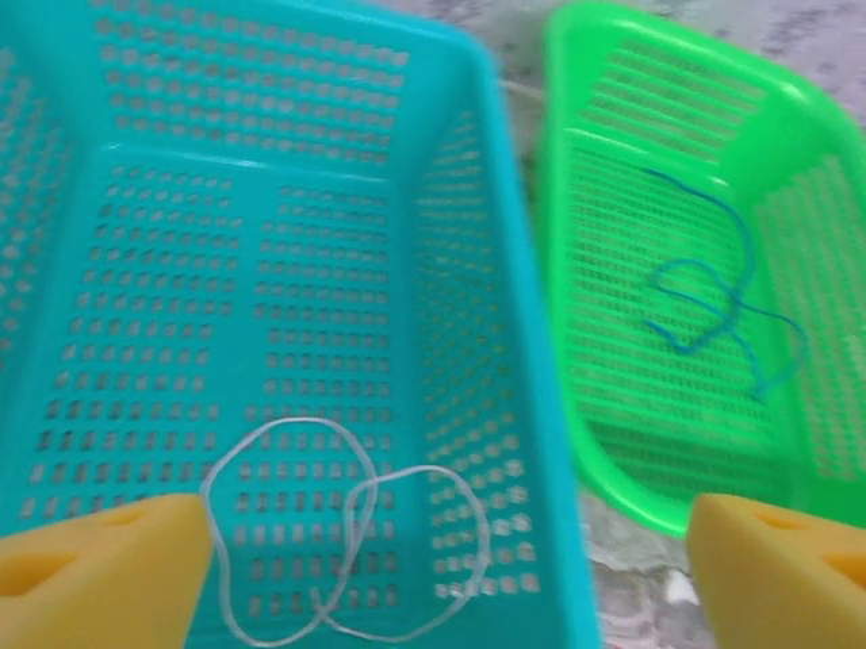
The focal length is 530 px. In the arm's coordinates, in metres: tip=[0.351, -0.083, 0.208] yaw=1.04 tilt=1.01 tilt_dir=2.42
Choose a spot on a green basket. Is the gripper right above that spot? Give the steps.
Green basket: pixel (651, 93)
Going straight down, the gripper lands at: (333, 593)
Error right in the image ≈ 0.210 m
Error up in the image ≈ 0.367 m
Image right, in the arm's axes = (cos(yaw), sin(yaw)) = (cos(1.04), sin(1.04)) = (0.506, 0.862)
Image up, in the arm's axes = (-sin(yaw), cos(yaw)) = (-0.862, 0.506)
Move = error right · image right + error up · image up = 0.210 · (0.506, 0.862) + 0.367 · (-0.862, 0.506) = (-0.210, 0.367) m
Goal = tip + move = (0.351, -0.083) + (-0.210, 0.367) = (0.141, 0.284) m
Distance to move = √((-0.210)² + 0.367²) = 0.423 m
Lined up (within 0.02 m)? 0.423 ≥ 0.02, so no
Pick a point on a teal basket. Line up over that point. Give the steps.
Teal basket: pixel (263, 219)
Going straight down, the gripper lands at: (333, 593)
Error right in the image ≈ -0.067 m
Error up in the image ≈ 0.207 m
Image right, in the arm's axes = (cos(yaw), sin(yaw)) = (cos(1.04), sin(1.04)) = (0.506, 0.862)
Image up, in the arm's axes = (-sin(yaw), cos(yaw)) = (-0.862, 0.506)
Move = error right · image right + error up · image up = -0.067 · (0.506, 0.862) + 0.207 · (-0.862, 0.506) = (-0.212, 0.047) m
Goal = tip + move = (0.351, -0.083) + (-0.212, 0.047) = (0.139, -0.036) m
Distance to move = √((-0.212)² + 0.047²) = 0.217 m
Lined up to begin with (within 0.02 m)? 0.217 ≥ 0.02, so no
